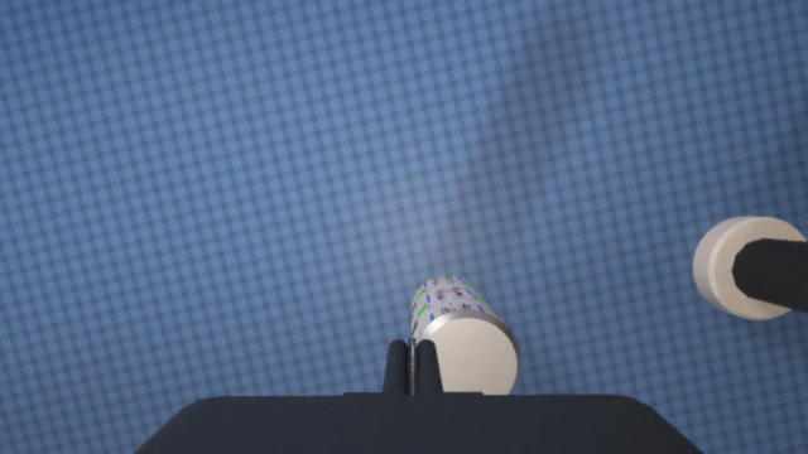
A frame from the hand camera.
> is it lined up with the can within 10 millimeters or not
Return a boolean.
False
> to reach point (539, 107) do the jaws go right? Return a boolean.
True
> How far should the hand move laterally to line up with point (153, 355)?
Something like 244 millimeters left.
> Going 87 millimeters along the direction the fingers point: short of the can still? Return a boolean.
False
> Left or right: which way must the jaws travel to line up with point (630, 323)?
Right for point (630, 323).
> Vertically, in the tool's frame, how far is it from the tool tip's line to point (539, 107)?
Nudge it 151 millimeters up.
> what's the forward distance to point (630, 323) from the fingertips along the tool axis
Roughly 180 millimeters.
